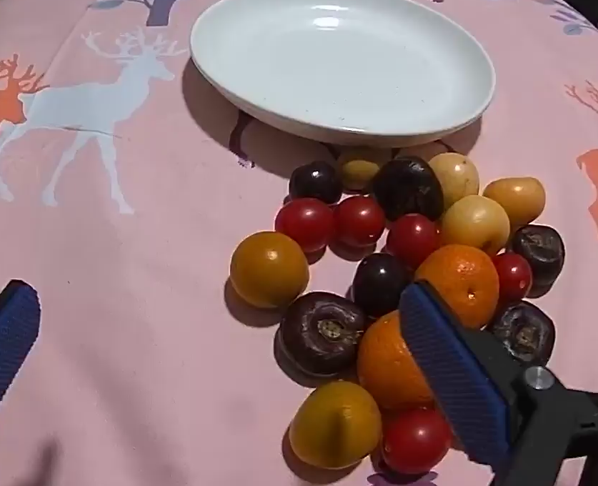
Check whether the distance from the camera to the spot at pixel (x=515, y=379) is below 10 cm.

yes

checking depth order, the spot at pixel (x=538, y=349) or the spot at pixel (x=244, y=192) nearer the camera?

the spot at pixel (x=538, y=349)

Has the spot at pixel (x=60, y=167) got more than 15 cm of space between it and the camera?

yes

Is distance camera to the spot at pixel (x=59, y=254) smaller than 40 cm?

yes

distance camera the spot at pixel (x=5, y=194)
A rough figure will do.

24 cm

